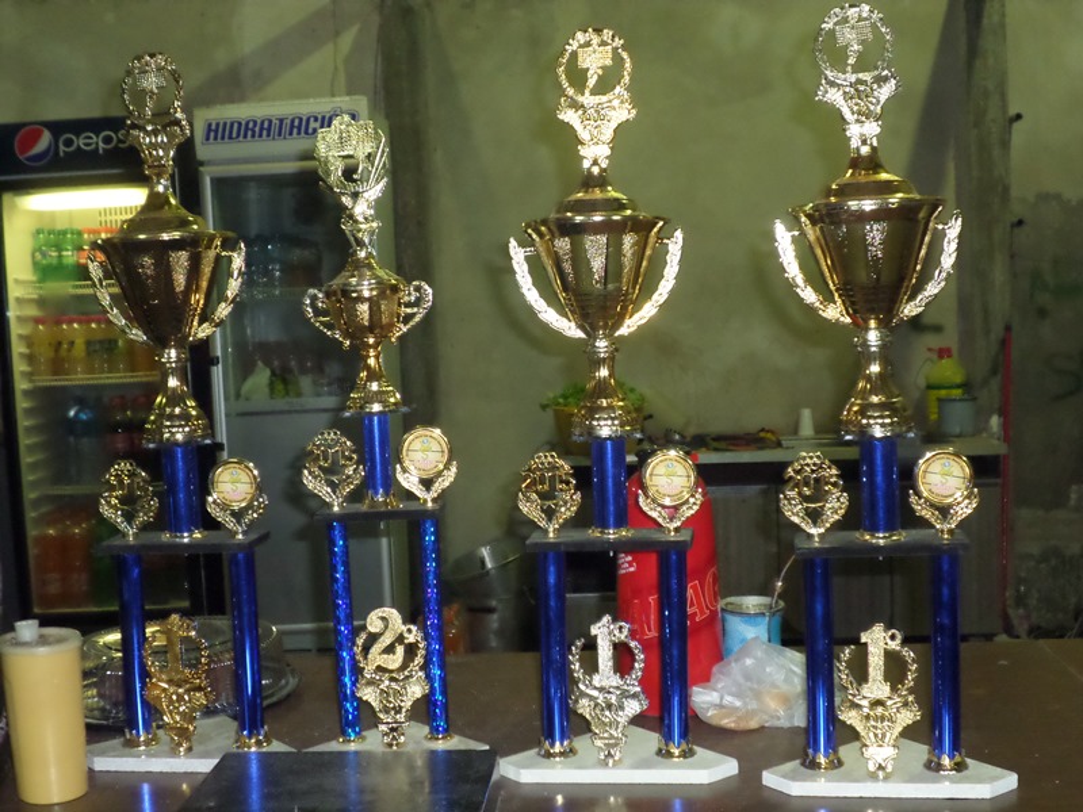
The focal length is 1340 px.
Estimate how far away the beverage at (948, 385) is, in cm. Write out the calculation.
Opposite edges: (936, 347), (936, 427)
Real span ≈ 26.1 cm
Span in pixels = 427 - 347 = 80 px
Depth = focal length × real span / span in pixels = 1340 × 26.1 / 80 = 437.2 cm
